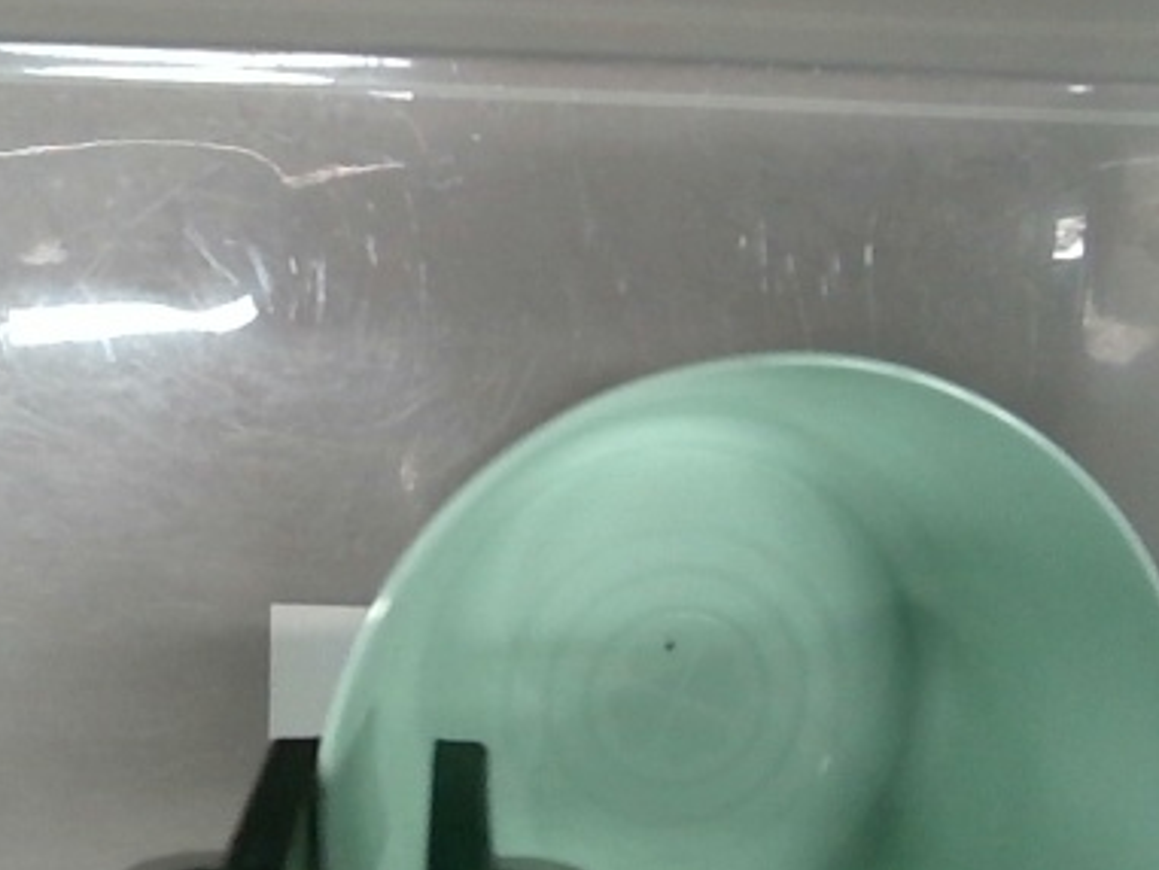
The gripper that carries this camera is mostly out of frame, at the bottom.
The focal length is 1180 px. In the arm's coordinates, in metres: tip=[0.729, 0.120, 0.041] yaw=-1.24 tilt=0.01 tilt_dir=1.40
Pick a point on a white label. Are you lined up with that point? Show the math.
White label: pixel (311, 649)
Going straight down, the gripper lands at: (373, 857)
Offset right in the picture ≈ -0.013 m
Offset up in the picture ≈ 0.018 m
Picture right, in the arm's axes = (cos(yaw), sin(yaw)) = (cos(-1.24), sin(-1.24)) = (0.325, -0.946)
Picture up, in the arm's axes = (-sin(yaw), cos(yaw)) = (0.946, 0.325)
Move = offset right × picture right + offset up × picture up = -0.013 × (0.325, -0.946) + 0.018 × (0.946, 0.325) = (0.013, 0.018) m
Goal = tip + move = (0.729, 0.120) + (0.013, 0.018) = (0.742, 0.138) m
Length of the move = √(0.013² + 0.018²) = 0.022 m
Lined up (within 0.02 m)? 0.022 ≥ 0.02, so no
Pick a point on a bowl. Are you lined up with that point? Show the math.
Bowl: pixel (804, 707)
Going straight down, the gripper lands at: (373, 857)
Offset right in the picture ≈ 0.073 m
Offset up in the picture ≈ 0.006 m
Picture right, in the arm's axes = (cos(yaw), sin(yaw)) = (cos(-1.24), sin(-1.24)) = (0.325, -0.946)
Picture up, in the arm's axes = (-sin(yaw), cos(yaw)) = (0.946, 0.325)
Move = offset right × picture right + offset up × picture up = 0.073 × (0.325, -0.946) + 0.006 × (0.946, 0.325) = (0.029, -0.067) m
Goal = tip + move = (0.729, 0.120) + (0.029, -0.067) = (0.758, 0.053) m
Length of the move = √(0.029² + (-0.067)²) = 0.073 m
Lined up (within 0.02 m)? 0.073 ≥ 0.02, so no
